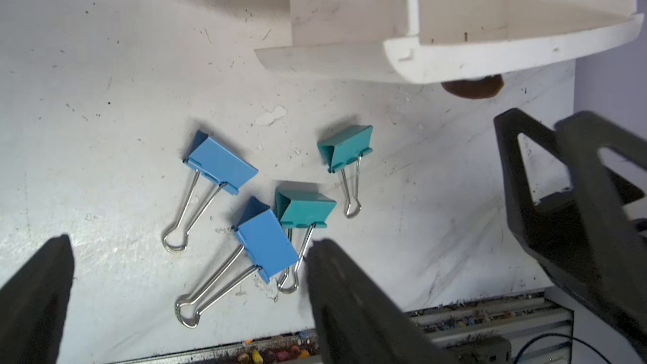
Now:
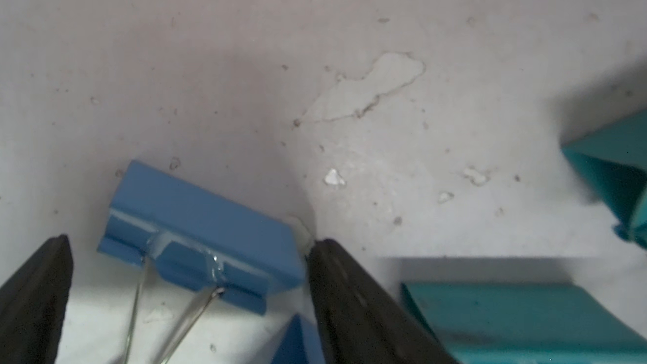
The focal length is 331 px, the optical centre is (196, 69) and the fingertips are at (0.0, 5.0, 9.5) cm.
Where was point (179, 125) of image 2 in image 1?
[216, 118]
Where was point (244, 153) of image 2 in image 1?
[235, 133]
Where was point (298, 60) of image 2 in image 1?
[254, 102]
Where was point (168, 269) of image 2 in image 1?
[210, 170]
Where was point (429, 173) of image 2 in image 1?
[285, 148]
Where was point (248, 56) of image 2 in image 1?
[241, 98]
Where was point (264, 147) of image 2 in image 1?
[241, 132]
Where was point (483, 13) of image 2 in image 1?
[302, 98]
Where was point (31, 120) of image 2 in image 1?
[162, 107]
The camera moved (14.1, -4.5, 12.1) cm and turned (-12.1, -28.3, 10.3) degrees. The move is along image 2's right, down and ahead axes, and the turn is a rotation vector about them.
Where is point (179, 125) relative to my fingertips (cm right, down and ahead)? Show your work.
Same point in image 1: (216, 118)
Lens distortion: small
Without the rotation = (216, 118) rotated by (12.1, 28.3, -10.3) degrees = (403, 27)
Disparity in x = 403 - 179 = 224 px
Pixels from centre = 403 - 196 = 207 px
Depth = (focal length * move right - pixels from centre * move ahead) / disparity = (331 * 14.1 - 207 * 12.1) / 224 = (4667.1 - 2504.7) / 224 = 2162.4 / 224 = 9.7 cm
Right of the camera = (x - centre x) * depth / focal length = (179 - 196) * 9.7 / 331 = -0.5 cm
Down from the camera = (y - centre y) * depth / focal length = (125 - 69) * 9.7 / 331 = 1.6 cm
From the fingertips = (right, down, depth) - fingertips = (-0.5, 1.6, 9.7) - (0.0, 5.0, 9.5) = (-0.5, -3.4, 0.2) cm
Would the fingertips close on that exact spot? no
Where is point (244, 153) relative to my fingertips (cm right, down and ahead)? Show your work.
Same point in image 1: (235, 133)
Lens distortion: small
Without the rotation = (235, 133) rotated by (12.1, 28.3, -10.3) degrees = (432, 41)
Disparity in x = 432 - 244 = 188 px
Pixels from centre = 432 - 196 = 236 px
Depth = (focal length * move right - pixels from centre * move ahead) / disparity = (331 * 14.1 - 236 * 12.1) / 188 = (4667.1 - 2855.6) / 188 = 1811.5 / 188 = 9.6 cm
Right of the camera = (x - centre x) * depth / focal length = (244 - 196) * 9.6 / 331 = 1.4 cm
Down from the camera = (y - centre y) * depth / focal length = (153 - 69) * 9.6 / 331 = 2.4 cm
From the fingertips = (right, down, depth) - fingertips = (1.4, 2.4, 9.6) - (0.0, 5.0, 9.5) = (1.4, -2.6, 0.1) cm
Would the fingertips close on that exact spot? no
